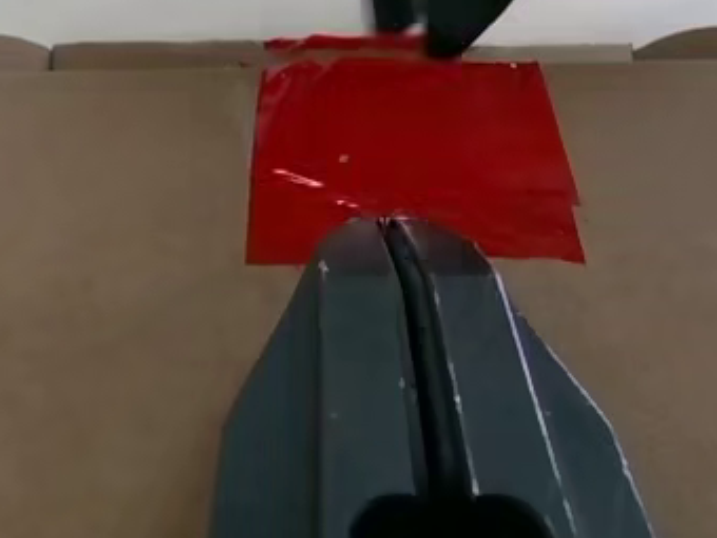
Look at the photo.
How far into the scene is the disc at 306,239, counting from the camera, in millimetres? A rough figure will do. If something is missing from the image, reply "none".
none
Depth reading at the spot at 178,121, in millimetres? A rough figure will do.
about 123 millimetres
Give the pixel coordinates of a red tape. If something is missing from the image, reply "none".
412,157
